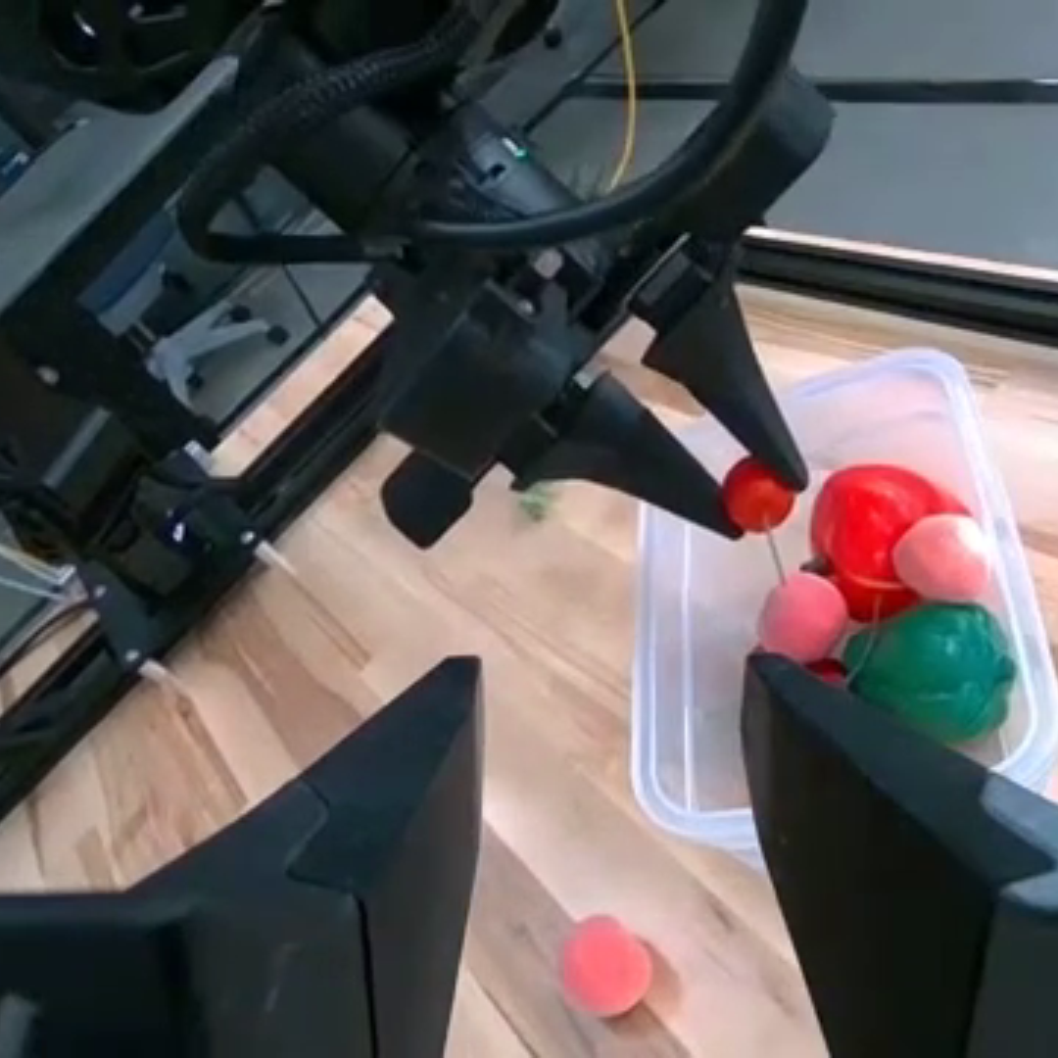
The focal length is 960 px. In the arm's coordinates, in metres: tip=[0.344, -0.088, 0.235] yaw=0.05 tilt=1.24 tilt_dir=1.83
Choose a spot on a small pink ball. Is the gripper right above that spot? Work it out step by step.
Small pink ball: at (944, 568)
Going straight down, the gripper lands: below the picture
Error right in the picture ≈ 0.035 m
Error up in the picture ≈ 0.154 m
Picture right, in the arm's axes = (cos(yaw), sin(yaw)) = (cos(0.05), sin(0.05)) = (0.999, 0.050)
Picture up, in the arm's axes = (-sin(yaw), cos(yaw)) = (-0.050, 0.999)
Move = error right × picture right + error up × picture up = 0.035 × (0.999, 0.050) + 0.154 × (-0.050, 0.999) = (0.027, 0.156) m
New position = tip + move = (0.344, -0.088) + (0.027, 0.156) = (0.371, 0.068) m
Distance to move = √(0.027² + 0.156²) = 0.158 m
Lined up (within 0.02 m)? 0.158 ≥ 0.02, so no
